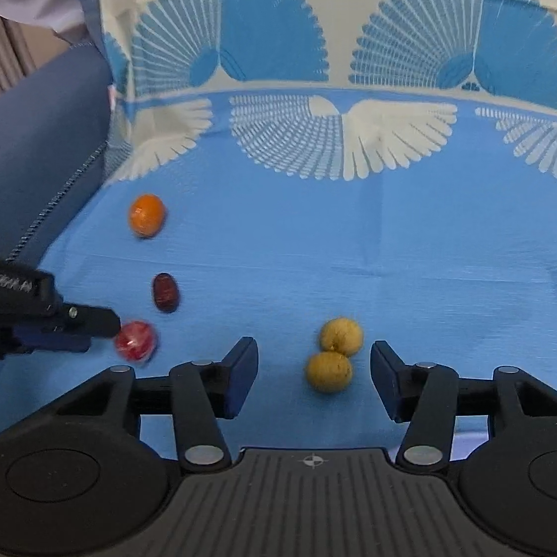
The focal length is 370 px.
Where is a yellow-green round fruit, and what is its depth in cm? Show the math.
Pixel: (330, 372)
Opposite edges: (328, 351), (328, 392)
Apparent size = 392 − 351 = 41 px
Actual size ≈ 2.6 cm
Distance = focal length × actual size ÷ apparent size = 370 × 2.6 ÷ 41 = 23.5 cm
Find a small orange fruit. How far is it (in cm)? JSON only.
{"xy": [148, 211], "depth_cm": 32.2}
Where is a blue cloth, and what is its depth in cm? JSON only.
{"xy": [465, 257], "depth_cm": 27.1}
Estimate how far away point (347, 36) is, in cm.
37.6
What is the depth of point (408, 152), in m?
0.36
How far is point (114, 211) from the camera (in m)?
0.38
